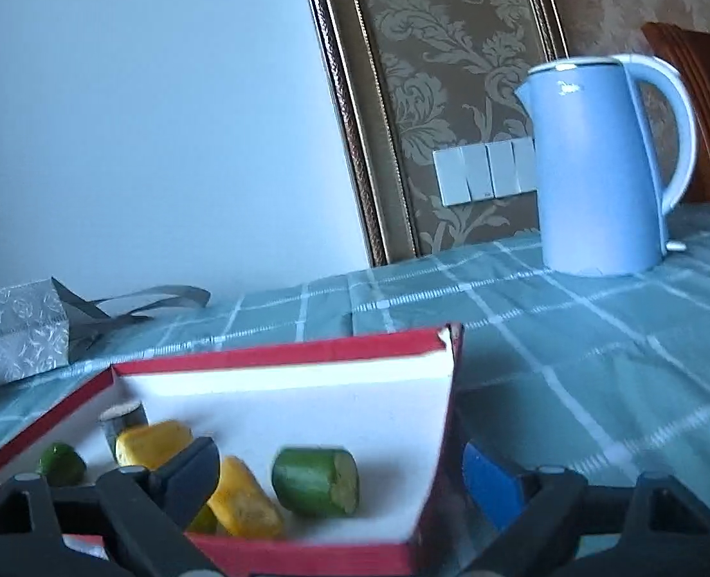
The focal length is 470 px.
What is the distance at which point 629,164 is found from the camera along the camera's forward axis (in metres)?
0.434

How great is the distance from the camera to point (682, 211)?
0.636 m

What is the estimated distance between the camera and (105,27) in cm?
68.1

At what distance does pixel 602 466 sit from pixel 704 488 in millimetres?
57

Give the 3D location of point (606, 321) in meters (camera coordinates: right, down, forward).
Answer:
(0.208, 0.024, 0.358)

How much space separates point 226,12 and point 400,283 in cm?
54.7

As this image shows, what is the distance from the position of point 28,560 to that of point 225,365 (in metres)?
0.333

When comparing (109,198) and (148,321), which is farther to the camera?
(109,198)

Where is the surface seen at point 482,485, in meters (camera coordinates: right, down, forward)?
(0.032, 0.048, 0.109)

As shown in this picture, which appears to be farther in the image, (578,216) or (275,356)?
(578,216)

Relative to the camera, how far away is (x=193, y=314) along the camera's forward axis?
0.640 meters

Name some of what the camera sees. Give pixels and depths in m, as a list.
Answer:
- teal checked cloth (648, 383): 0.259 m
- plain pale wall (101, 112): 0.722 m

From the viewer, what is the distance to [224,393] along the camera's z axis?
0.372 m

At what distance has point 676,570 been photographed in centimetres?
4.8

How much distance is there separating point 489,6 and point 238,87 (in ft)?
1.435

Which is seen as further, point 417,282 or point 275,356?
point 417,282

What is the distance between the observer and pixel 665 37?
70.3 cm

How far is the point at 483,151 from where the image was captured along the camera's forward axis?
729 millimetres
